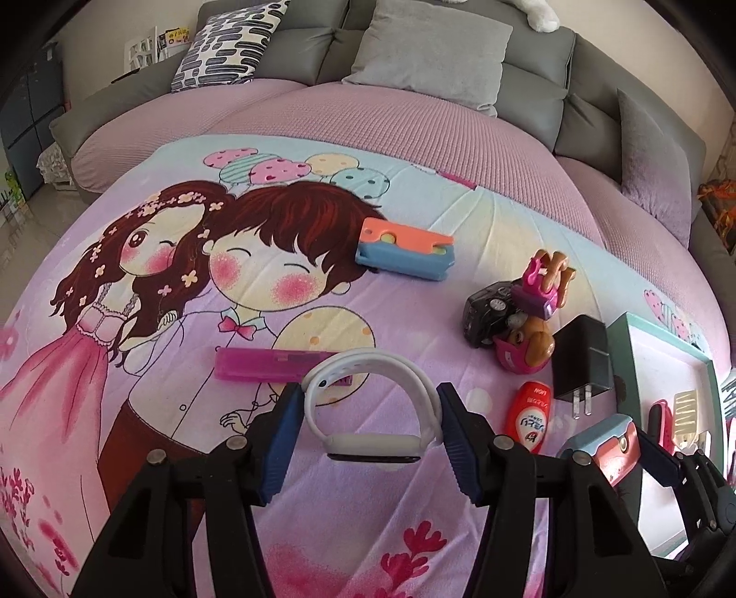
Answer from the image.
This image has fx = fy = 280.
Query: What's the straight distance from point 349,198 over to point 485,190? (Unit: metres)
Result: Roughly 0.17 m.
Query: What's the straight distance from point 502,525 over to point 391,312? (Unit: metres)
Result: Roughly 0.14 m.
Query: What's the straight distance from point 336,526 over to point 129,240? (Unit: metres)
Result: Roughly 0.27 m.
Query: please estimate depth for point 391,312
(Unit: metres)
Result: Roughly 0.18 m.
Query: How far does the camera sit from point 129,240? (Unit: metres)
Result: Roughly 0.18 m.
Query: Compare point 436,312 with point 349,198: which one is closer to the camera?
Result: Point 436,312.
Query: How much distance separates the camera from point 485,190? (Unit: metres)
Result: Roughly 0.29 m.
